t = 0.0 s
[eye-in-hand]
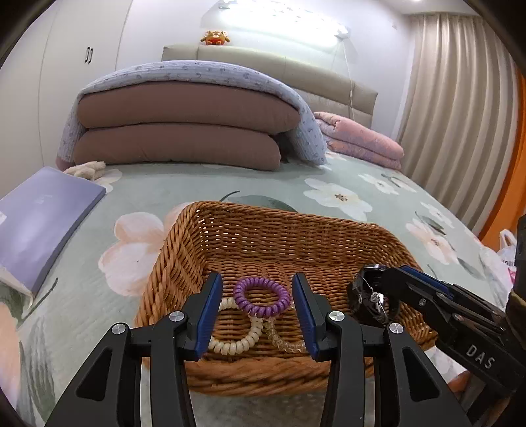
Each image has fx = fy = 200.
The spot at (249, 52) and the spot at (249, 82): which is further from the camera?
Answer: The spot at (249, 52)
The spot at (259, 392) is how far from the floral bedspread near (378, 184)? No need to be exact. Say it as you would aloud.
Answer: Eighty-four centimetres
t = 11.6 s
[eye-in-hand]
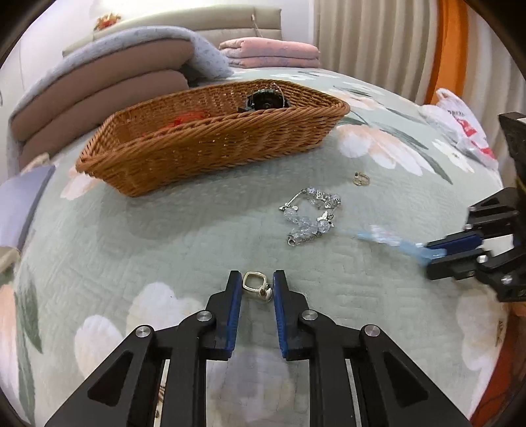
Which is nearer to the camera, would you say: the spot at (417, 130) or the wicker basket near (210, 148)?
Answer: The wicker basket near (210, 148)
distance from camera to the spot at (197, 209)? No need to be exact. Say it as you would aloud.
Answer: Seventeen centimetres
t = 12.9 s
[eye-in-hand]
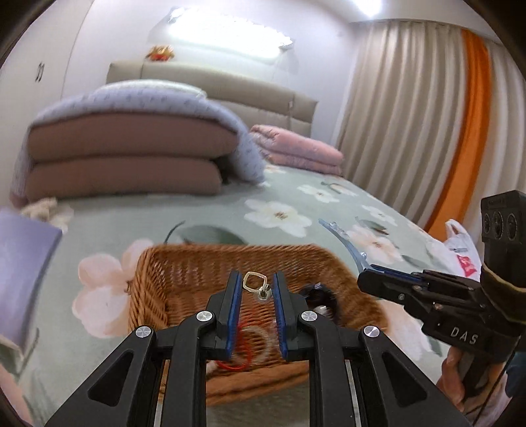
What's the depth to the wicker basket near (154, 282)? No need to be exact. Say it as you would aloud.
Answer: Twenty-one centimetres
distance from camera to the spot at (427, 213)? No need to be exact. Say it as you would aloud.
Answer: One hundred twenty-three centimetres
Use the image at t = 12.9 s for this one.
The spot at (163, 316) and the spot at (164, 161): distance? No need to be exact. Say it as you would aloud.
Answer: Forty-one centimetres
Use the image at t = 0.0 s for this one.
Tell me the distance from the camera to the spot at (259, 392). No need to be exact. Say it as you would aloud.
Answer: Eight centimetres
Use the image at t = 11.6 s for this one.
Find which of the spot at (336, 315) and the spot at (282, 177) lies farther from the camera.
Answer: The spot at (282, 177)
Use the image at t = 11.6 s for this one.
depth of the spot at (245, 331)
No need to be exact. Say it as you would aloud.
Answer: Eleven centimetres
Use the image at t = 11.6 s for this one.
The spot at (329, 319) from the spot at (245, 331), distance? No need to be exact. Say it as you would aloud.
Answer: Five centimetres
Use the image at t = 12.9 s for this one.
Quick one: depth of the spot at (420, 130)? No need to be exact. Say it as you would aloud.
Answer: One hundred eighteen centimetres
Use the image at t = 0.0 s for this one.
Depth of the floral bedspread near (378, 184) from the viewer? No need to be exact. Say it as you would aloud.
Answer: Seventy-two centimetres
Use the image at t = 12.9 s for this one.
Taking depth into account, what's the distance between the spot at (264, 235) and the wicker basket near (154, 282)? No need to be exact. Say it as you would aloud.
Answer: Twenty-seven centimetres
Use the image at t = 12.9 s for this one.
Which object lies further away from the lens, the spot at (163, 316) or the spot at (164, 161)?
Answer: The spot at (164, 161)
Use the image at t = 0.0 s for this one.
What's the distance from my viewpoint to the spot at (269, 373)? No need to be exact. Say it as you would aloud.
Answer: Nine centimetres
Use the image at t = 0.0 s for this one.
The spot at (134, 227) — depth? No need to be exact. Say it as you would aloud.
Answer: Twenty-six centimetres
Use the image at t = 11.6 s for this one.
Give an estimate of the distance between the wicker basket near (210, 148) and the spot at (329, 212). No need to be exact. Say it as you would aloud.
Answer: Twelve centimetres
